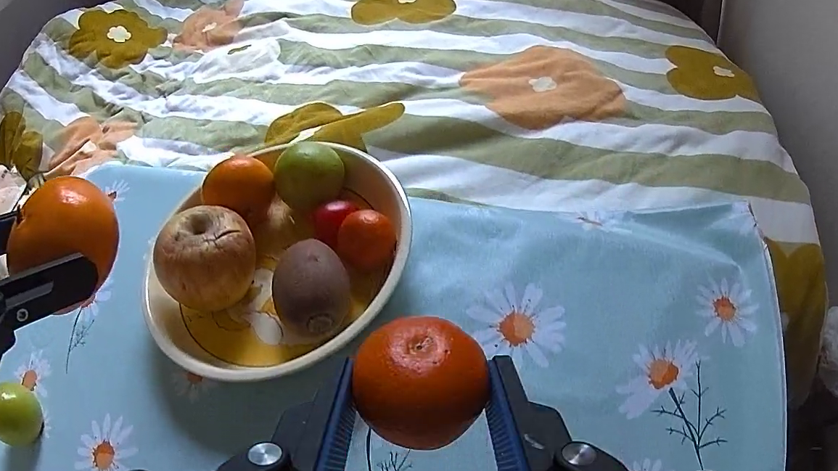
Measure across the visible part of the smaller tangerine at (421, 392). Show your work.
Physical size ≈ 3.5 cm
Edges: (421, 316), (421, 449)
Size in pixels = 449 - 316 = 133 px
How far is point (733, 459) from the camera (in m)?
0.196
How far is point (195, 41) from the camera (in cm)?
102.7
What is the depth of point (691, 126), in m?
0.605
